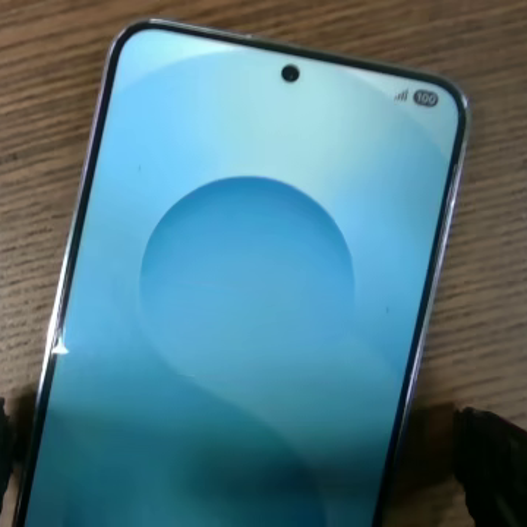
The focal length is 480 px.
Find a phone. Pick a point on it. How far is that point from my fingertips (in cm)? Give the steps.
Where the fingertips would meet: at (237, 433), depth ≈ 9.5 cm
Phone: at (275, 158), depth ≈ 9.0 cm
Ahead = object depth - fingertip depth = 9.0 - 9.5 = -0.5 cm
Right of the fingertips ≈ 0.7 cm
Down from the fingertips ≈ -5.4 cm
Straight-line distance = √(ahead² + right² + down²) = √((-0.5)² + 0.7² + (-5.4)²) = 5.5 cm
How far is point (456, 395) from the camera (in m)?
0.097
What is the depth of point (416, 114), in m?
0.090
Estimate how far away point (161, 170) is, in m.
0.090
